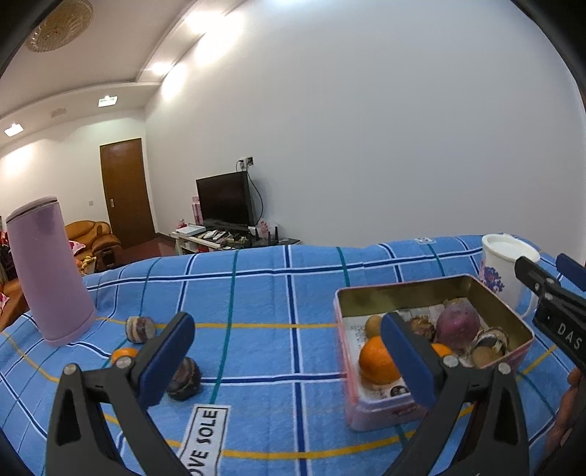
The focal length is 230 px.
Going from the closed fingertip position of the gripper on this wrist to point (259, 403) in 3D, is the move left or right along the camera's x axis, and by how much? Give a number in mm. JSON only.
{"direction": "left", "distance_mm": 24}

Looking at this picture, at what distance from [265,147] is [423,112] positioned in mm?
1168

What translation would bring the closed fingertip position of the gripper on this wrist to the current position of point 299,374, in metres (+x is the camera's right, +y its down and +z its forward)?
(0.013, 0.085, 0.063)

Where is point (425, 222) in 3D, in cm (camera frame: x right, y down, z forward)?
(75.6, -15.5, 104.4)

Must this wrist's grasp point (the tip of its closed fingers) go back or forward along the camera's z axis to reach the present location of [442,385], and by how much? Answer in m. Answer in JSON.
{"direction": "back", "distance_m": 0.077}

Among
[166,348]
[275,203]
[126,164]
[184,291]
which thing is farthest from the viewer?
[126,164]

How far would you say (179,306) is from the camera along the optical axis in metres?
0.290

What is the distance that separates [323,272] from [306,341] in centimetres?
10.4

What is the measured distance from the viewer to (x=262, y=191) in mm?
1772

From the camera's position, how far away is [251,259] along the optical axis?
0.331 meters

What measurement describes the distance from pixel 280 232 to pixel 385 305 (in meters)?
1.545

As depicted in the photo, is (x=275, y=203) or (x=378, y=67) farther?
(x=275, y=203)

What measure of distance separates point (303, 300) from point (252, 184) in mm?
1649

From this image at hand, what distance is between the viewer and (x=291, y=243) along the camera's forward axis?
1611mm

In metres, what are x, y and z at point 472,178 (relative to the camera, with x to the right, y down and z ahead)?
(0.934, -0.361, 0.792)

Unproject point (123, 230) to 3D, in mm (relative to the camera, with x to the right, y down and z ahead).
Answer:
(-3145, -381, 3478)

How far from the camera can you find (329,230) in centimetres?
148.0

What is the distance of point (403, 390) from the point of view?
152 mm

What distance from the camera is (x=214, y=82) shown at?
1734 millimetres

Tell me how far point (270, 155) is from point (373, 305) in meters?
1.582

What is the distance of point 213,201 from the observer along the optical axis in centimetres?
201.8

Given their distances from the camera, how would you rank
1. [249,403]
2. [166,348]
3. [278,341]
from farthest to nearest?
[278,341], [249,403], [166,348]

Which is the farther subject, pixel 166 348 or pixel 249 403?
pixel 249 403

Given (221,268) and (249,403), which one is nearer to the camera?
(249,403)

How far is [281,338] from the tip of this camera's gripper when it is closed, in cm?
13.2

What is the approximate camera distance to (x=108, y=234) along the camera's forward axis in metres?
2.754

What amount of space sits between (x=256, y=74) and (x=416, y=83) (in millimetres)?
1250
